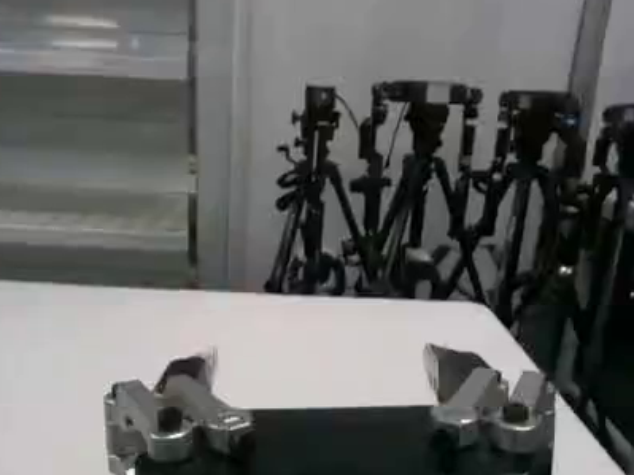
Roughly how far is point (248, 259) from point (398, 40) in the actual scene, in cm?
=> 81.7 centimeters
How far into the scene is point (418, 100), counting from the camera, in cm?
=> 123.7 centimeters
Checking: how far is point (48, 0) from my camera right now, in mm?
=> 1402 millimeters
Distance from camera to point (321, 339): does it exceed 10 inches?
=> Yes
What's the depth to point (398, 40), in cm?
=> 160.6 centimeters
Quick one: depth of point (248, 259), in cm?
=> 169.7 centimeters
